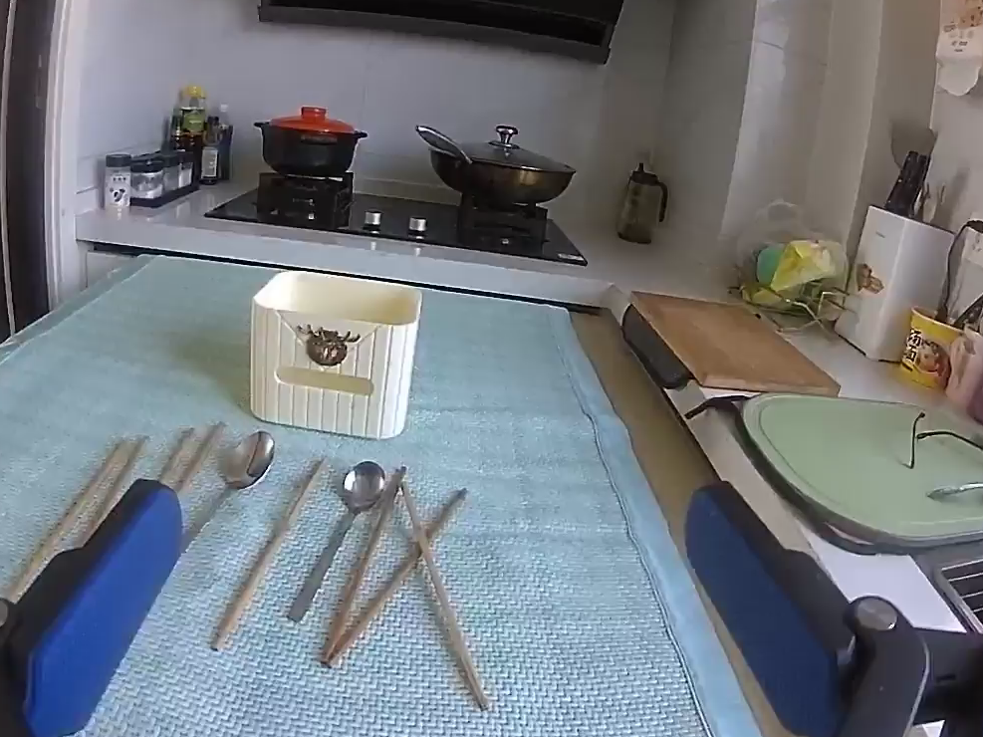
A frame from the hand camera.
Comparing the cutting board at (725,348) and the stick at (282,532), the smaller distance from the camera belongs to the stick.
Taking depth into account, the cutting board at (725,348) and the black pot at (316,144) are 892 mm apart.
The true width of the black pot at (316,144) is 204 mm.
The camera is separated from the black pot at (316,144) by 1241 mm.
